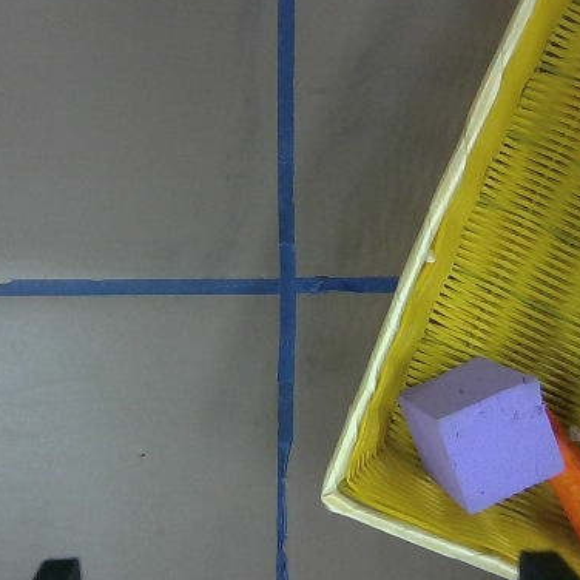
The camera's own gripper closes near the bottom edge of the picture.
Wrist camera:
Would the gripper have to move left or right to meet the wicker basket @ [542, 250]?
right

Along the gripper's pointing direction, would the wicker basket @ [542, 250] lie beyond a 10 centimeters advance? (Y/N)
Y

